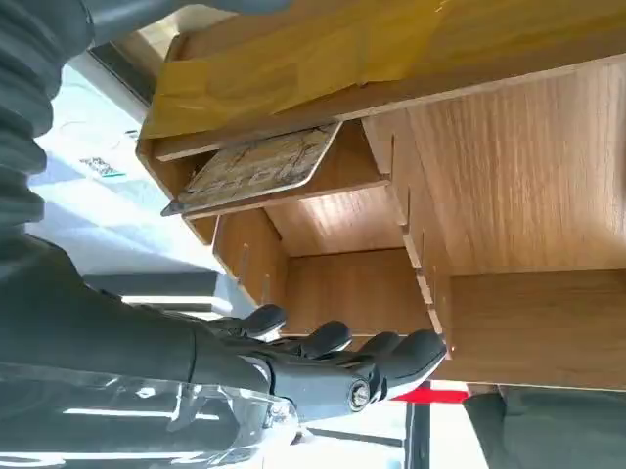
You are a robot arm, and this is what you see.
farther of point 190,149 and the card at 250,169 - Point 190,149.
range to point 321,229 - 25.3 cm.
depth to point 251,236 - 24.7 cm.
